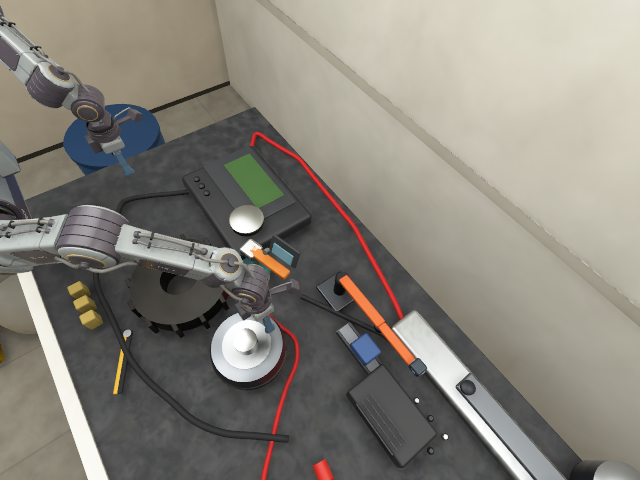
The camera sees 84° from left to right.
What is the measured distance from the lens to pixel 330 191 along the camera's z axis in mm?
1252

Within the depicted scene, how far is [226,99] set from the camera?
275.8 centimetres

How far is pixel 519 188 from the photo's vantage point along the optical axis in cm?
115.9

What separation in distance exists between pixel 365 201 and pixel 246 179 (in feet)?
3.194

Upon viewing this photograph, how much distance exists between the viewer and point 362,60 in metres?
1.467

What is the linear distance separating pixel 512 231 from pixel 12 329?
2.261 metres

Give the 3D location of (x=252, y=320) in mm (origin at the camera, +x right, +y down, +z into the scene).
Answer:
(-174, 207, 916)

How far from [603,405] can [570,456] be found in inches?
25.03

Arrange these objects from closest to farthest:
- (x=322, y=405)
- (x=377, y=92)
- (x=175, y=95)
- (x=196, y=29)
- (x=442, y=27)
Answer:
(x=322, y=405), (x=442, y=27), (x=377, y=92), (x=196, y=29), (x=175, y=95)

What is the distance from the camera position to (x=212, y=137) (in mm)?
1358

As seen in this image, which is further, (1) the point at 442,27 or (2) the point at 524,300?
(2) the point at 524,300

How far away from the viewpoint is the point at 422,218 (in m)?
1.656

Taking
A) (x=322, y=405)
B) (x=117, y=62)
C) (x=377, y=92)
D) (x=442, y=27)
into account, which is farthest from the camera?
(x=117, y=62)

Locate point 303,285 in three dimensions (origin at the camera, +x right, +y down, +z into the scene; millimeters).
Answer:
(-49, 136, 1061)

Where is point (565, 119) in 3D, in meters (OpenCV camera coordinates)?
(0.651, -0.320, 0.943)

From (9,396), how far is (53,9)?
6.477 feet

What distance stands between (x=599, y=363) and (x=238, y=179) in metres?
1.393

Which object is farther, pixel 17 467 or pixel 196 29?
pixel 196 29

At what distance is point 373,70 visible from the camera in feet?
4.735

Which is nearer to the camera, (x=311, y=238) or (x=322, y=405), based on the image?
(x=322, y=405)

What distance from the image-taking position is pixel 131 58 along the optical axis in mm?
2321

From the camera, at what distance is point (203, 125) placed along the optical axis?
2.596 metres

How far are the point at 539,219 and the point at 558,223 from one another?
58mm
